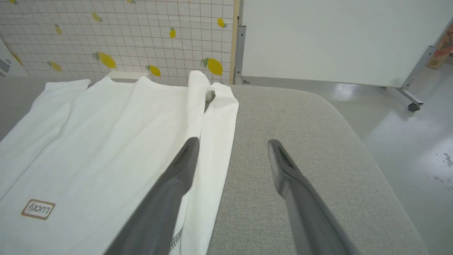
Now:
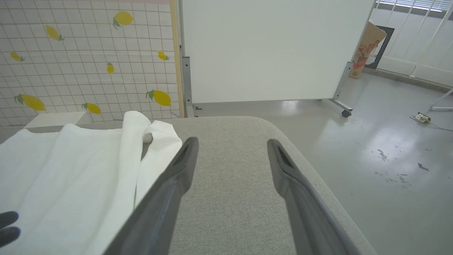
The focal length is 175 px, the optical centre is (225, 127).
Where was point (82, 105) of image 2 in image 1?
[146, 66]
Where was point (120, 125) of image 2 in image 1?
[185, 82]
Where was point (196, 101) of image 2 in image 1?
[245, 74]
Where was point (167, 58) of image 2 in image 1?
[225, 25]
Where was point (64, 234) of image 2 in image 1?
[145, 158]
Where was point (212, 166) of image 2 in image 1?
[265, 129]
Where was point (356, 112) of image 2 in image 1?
[427, 107]
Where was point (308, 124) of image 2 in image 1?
[364, 112]
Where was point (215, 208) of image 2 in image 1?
[267, 164]
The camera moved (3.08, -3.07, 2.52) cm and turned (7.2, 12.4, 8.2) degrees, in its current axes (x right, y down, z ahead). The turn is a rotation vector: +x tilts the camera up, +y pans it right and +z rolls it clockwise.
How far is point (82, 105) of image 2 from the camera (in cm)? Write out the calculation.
Same point in image 1: (146, 66)
Lens distortion: small
Without the rotation = (146, 66) rotated by (-7.2, -12.4, -8.2) degrees = (91, 99)
Parallax in x = 91 - 82 = 9 px, too small to triangulate
Depth by eye ≈ 84.6 cm
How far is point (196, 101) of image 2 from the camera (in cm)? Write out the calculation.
Same point in image 1: (245, 74)
Lens distortion: small
Without the rotation = (245, 74) rotated by (-7.2, -12.4, -8.2) degrees = (201, 98)
Parallax in x = 201 - 196 = 5 px, too small to triangulate
Depth by eye ≈ 114.1 cm
